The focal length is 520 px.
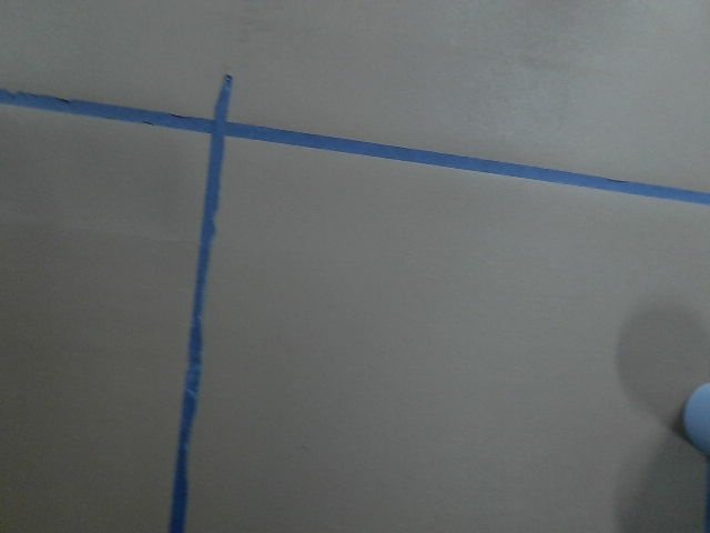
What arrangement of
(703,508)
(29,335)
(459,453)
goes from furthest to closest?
(703,508) > (459,453) > (29,335)

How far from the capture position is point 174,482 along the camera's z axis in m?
0.34

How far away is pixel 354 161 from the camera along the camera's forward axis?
1.217ft

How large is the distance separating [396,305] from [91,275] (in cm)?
20.6

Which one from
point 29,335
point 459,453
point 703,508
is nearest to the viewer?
point 29,335

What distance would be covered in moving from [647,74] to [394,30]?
0.21 metres

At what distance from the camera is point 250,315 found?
352 mm

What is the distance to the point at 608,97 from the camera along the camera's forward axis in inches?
16.04

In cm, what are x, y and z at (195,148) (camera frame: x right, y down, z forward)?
(-10.9, -8.3, 35.4)

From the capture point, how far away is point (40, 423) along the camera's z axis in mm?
327

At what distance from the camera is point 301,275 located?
36.0 centimetres

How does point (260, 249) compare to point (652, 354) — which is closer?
point (260, 249)

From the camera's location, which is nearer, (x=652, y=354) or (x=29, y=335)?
(x=29, y=335)

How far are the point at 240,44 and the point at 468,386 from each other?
0.29 metres

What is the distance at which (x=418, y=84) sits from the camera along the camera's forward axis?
382 millimetres

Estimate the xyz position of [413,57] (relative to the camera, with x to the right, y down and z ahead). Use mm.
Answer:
(43, -158, 383)

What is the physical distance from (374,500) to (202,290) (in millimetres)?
187

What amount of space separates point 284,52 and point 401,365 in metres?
0.24

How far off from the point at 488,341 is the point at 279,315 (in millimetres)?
154

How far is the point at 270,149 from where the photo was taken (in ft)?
1.19

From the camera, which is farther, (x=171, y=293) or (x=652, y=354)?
(x=652, y=354)

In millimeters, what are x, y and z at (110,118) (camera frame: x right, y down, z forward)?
(-165, -102, 346)

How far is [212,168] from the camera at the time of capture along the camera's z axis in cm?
35.4
